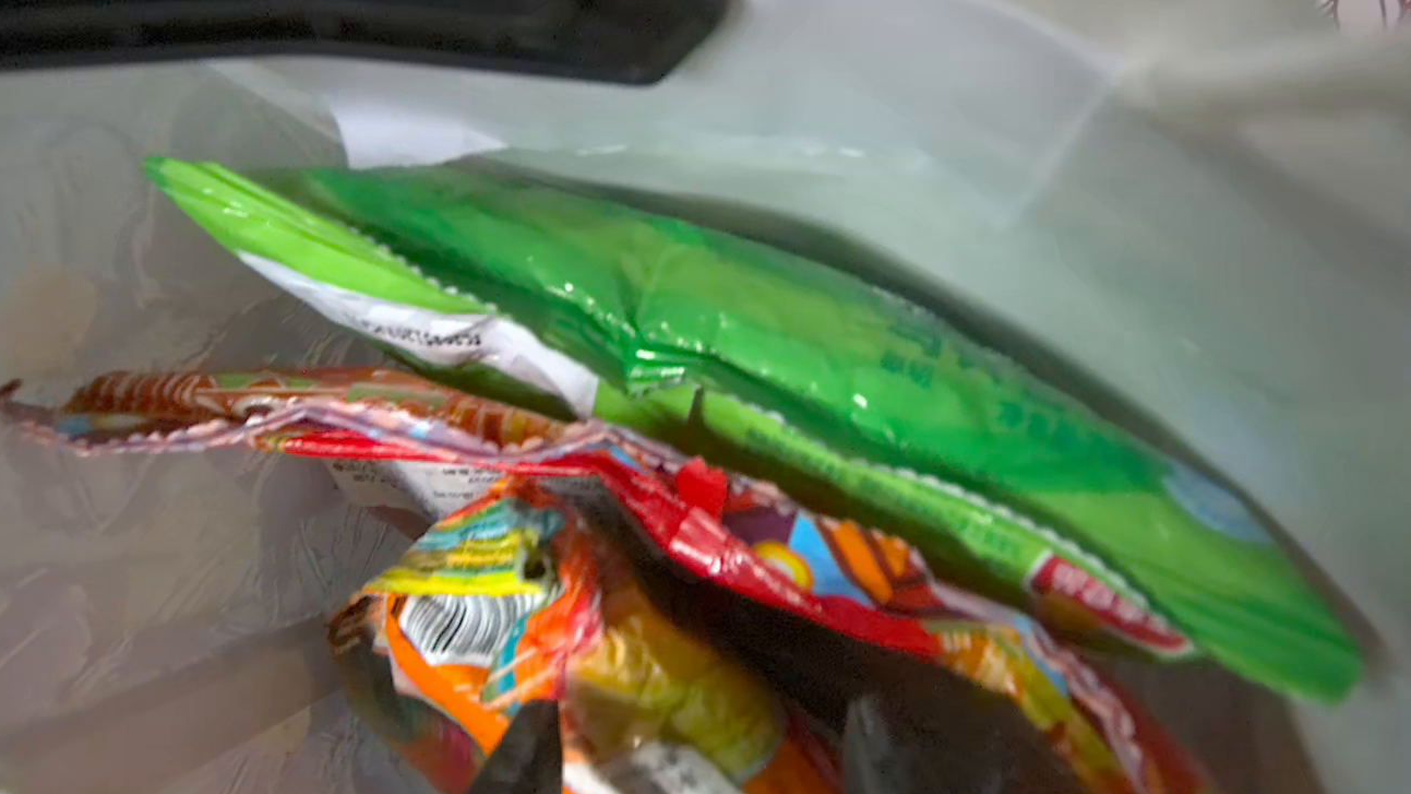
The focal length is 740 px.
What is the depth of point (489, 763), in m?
0.081
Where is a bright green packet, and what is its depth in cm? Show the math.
Location: (686, 334)
Edges: (733, 466), (816, 263)
Span in pixels = sqrt((816 - 733)^2 + (466 - 263)^2) = 219 px
Physical span: about 3.0 cm
Depth = focal length * physical span / span in pixels = 740 * 3.0 / 219 = 10.1 cm
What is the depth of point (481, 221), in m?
0.108
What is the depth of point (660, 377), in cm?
10.4
